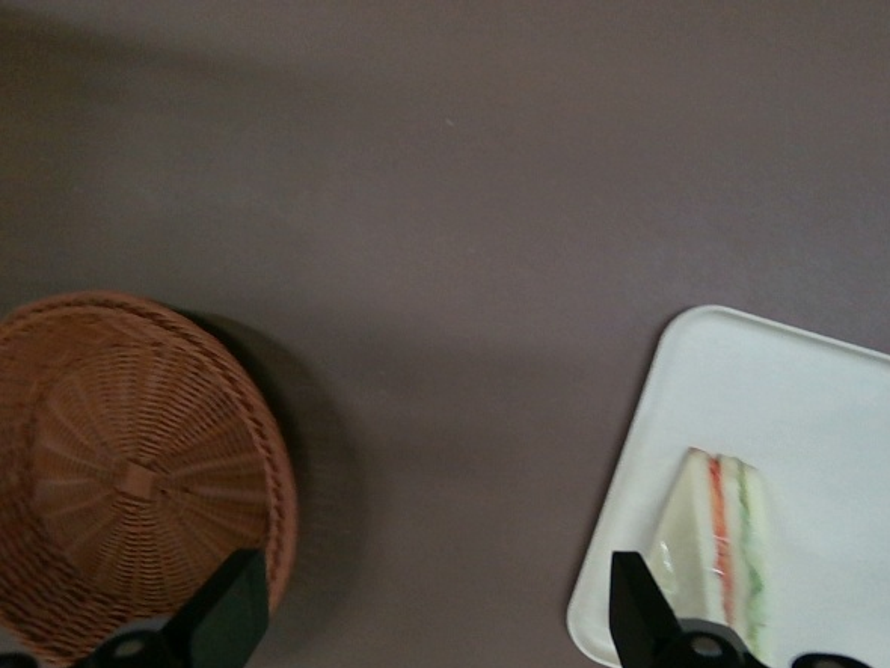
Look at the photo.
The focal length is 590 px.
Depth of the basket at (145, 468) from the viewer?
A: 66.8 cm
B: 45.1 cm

B: 45.1 cm

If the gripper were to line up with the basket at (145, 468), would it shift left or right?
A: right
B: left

B: left

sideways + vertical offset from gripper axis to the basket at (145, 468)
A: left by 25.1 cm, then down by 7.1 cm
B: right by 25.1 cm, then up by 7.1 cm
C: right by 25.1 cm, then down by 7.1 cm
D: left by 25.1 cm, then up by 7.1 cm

A: left by 25.1 cm, then down by 7.1 cm

